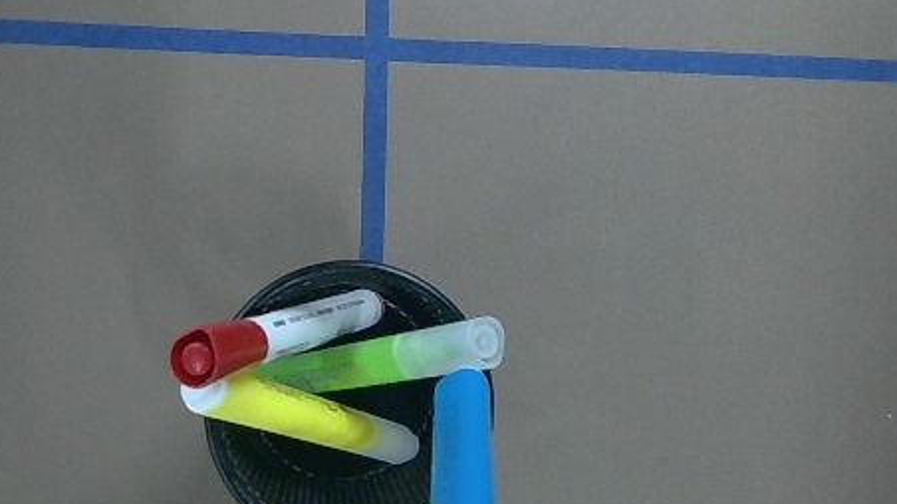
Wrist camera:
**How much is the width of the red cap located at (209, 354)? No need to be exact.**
14 mm

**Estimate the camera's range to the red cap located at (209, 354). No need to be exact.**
253 mm

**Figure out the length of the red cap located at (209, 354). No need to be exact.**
28 mm

